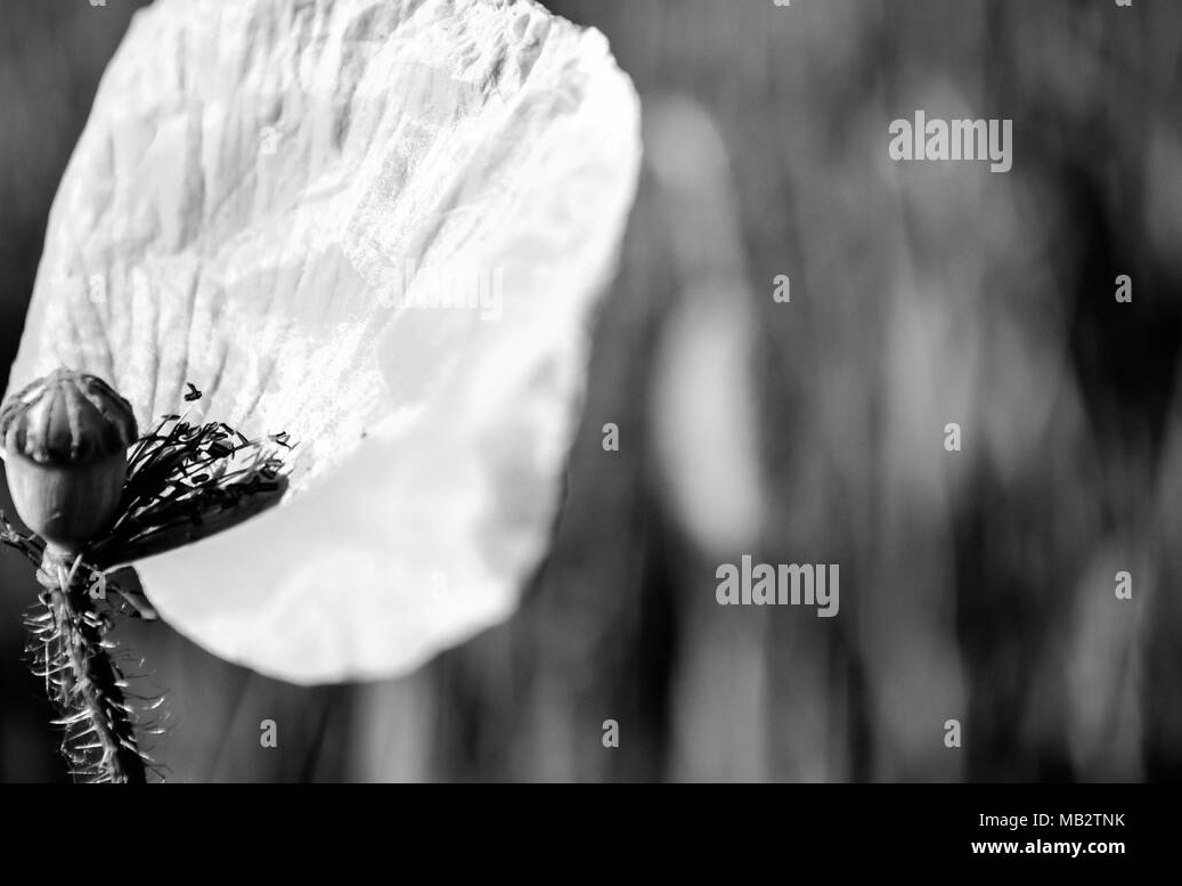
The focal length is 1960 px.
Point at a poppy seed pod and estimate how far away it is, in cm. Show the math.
Pixel: (65, 455)
Edge pixels: (65, 370), (65, 554)
Size in pixels = 554 - 370 = 184 px
Real size ≈ 1.1 cm
Depth = focal length · real size / size in pixels = 1960 · 1.1 / 184 = 11.7 cm
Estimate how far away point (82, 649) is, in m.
0.123
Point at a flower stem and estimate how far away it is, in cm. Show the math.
Pixel: (86, 679)
Edge pixels: (47, 549), (115, 782)
Size in pixels = √((115 - 47)² + (782 - 549)²) = 243 px
Real size ≈ 1.5 cm
Depth = focal length · real size / size in pixels = 1960 · 1.5 / 243 = 12.1 cm
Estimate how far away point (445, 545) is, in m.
0.121
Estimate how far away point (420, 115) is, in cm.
13.6
